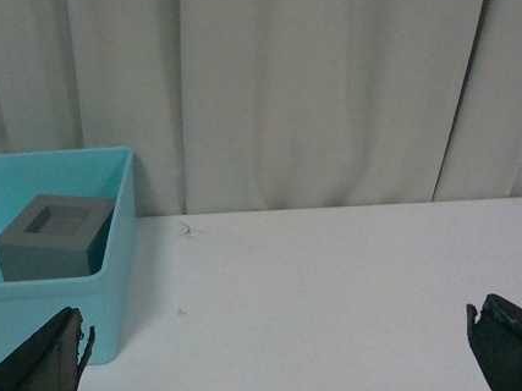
**Question:** how far left-right is the square-recess cube at (54, 240) relative to the hand
[cm] Round it. Number only. Positive means left.
**Answer:** 16

**Question:** how far ahead along the gripper direction is the square-recess cube at (54, 240)
[cm] Round it. Number only.
**Answer:** 29

